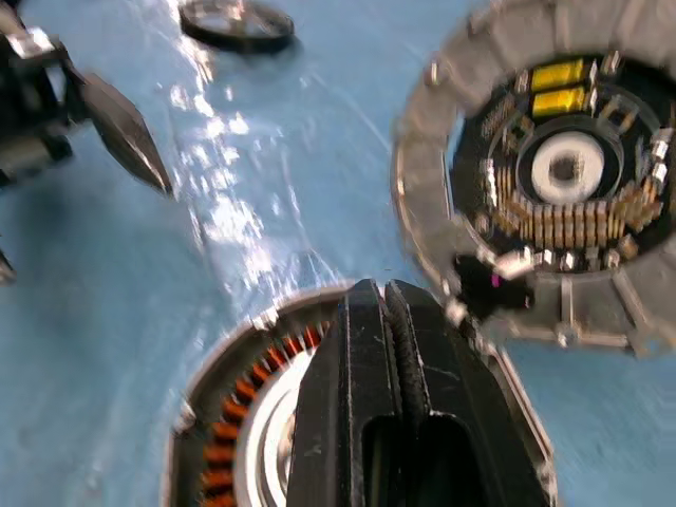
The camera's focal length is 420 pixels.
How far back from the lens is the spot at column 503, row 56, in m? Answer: Approx. 0.101 metres
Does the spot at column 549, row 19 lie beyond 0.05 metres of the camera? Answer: Yes
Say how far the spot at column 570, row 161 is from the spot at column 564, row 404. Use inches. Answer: Approx. 3.0 inches
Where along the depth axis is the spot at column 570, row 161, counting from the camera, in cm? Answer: Approx. 10.2 centimetres
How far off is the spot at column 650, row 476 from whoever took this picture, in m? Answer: Approx. 0.116 metres
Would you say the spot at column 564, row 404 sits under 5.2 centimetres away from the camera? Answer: No
